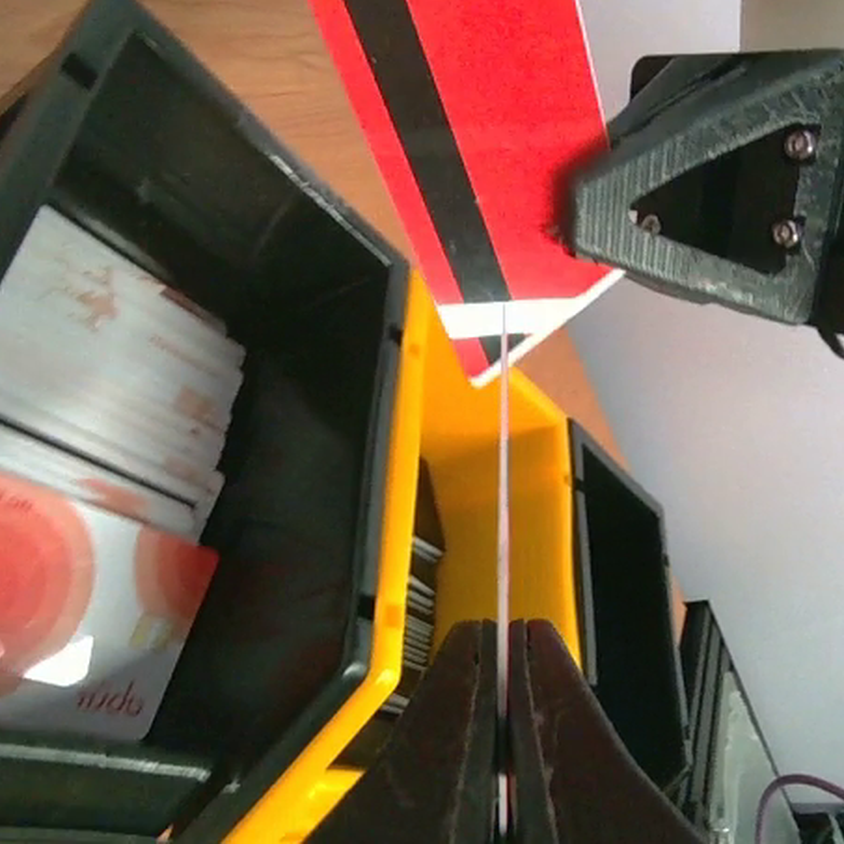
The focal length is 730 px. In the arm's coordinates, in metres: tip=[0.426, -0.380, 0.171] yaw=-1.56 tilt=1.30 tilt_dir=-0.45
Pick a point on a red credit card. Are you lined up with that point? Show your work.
Red credit card: pixel (459, 51)
Going straight down, the gripper lands at: (25, 743)
Error right in the picture ≈ -0.028 m (as if seen from straight overhead; perspective puts the point's pixel right of the landing spot)
Error up in the picture ≈ 0.095 m
Picture right, in the arm's axes = (cos(yaw), sin(yaw)) = (cos(-1.56), sin(-1.56)) = (0.011, -1.000)
Picture up, in the arm's axes = (-sin(yaw), cos(yaw)) = (1.000, 0.011)
Move = error right × picture right + error up × picture up = -0.028 × (0.011, -1.000) + 0.095 × (1.000, 0.011) = (0.095, 0.029) m
Goal = tip + move = (0.426, -0.380) + (0.095, 0.029) = (0.521, -0.351) m
Length of the move = √(0.095² + 0.029²) = 0.099 m
Lined up (within 0.02 m)? 0.099 ≥ 0.02, so no
